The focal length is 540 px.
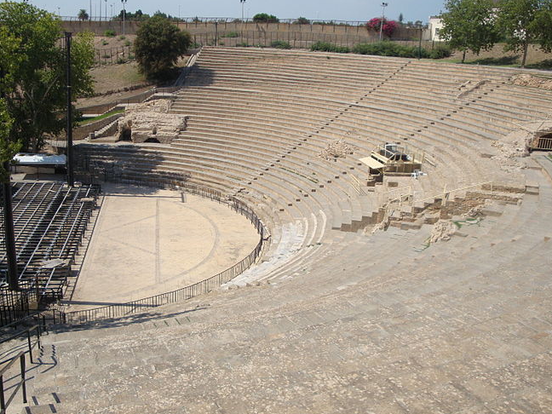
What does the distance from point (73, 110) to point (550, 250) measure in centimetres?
2753

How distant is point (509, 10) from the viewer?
34.2 metres

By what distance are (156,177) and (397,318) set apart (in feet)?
74.2

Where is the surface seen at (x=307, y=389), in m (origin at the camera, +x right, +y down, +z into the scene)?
(0.39, 2.33, 6.97)

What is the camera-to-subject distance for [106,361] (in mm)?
8324

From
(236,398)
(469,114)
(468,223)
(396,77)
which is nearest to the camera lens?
(236,398)

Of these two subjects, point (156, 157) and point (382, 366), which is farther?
point (156, 157)

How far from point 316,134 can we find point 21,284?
59.2 ft

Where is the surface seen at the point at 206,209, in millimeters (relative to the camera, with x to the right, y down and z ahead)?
(-3317, 139, 25637)

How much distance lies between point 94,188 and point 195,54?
18786 millimetres

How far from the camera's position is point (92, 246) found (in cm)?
2078

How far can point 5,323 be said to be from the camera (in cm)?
1343

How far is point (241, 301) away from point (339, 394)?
234 inches

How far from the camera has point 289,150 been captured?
95.3 feet

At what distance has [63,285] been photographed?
1699 centimetres

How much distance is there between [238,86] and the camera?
37425 mm

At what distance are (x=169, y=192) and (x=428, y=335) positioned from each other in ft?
70.8

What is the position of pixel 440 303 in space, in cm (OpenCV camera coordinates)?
(297, 174, 989)

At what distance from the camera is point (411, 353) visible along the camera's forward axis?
7831mm

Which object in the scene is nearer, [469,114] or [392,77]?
[469,114]

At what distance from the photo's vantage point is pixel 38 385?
309 inches

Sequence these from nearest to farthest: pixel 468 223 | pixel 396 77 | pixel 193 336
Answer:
pixel 193 336 → pixel 468 223 → pixel 396 77

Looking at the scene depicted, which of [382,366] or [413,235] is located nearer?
[382,366]
